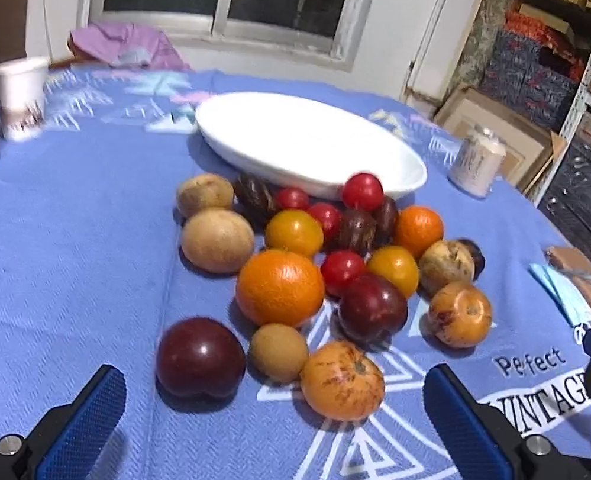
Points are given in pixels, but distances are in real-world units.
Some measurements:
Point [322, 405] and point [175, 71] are 63 centimeters apart.
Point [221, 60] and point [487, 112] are 115 centimeters apart.
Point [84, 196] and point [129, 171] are 6 centimeters apart.
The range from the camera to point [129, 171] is 30 centimeters.
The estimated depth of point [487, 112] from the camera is 136 centimeters.
